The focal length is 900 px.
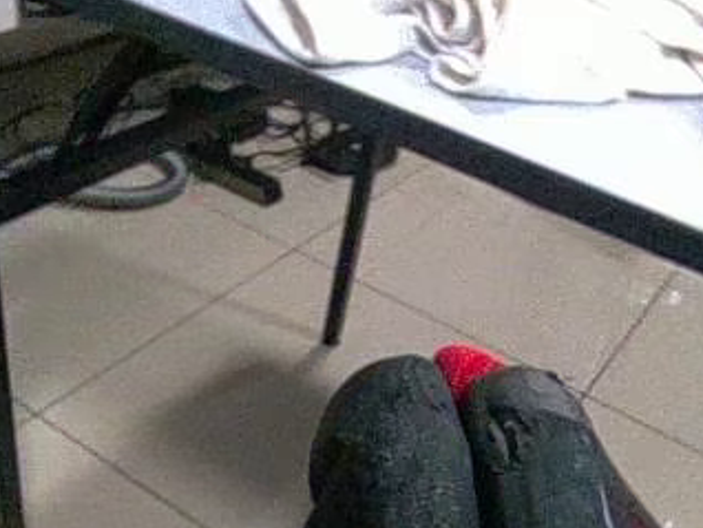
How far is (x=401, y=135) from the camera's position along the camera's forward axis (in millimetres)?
371

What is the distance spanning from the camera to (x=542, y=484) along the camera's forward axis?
6.7 centimetres

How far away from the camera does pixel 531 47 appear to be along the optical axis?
37.9 cm

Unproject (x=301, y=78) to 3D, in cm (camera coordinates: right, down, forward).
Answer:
(-2.1, -7.6, 38.5)

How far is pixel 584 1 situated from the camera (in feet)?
1.328

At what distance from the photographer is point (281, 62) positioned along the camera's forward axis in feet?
1.272

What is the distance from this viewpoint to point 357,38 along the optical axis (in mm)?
384

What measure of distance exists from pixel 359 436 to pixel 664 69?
36.8cm

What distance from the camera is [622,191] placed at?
12.83 inches

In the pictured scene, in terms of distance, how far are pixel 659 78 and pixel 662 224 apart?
103mm

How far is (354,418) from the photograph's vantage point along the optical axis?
0.252 feet

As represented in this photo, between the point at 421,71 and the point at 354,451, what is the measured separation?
12.89 inches

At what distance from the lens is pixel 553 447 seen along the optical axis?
0.234 ft

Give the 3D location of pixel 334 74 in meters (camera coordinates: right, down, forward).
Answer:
(-0.007, -0.077, 0.379)

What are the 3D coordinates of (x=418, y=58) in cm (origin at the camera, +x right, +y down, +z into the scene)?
(2.9, -8.6, 39.0)

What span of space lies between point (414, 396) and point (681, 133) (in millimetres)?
324
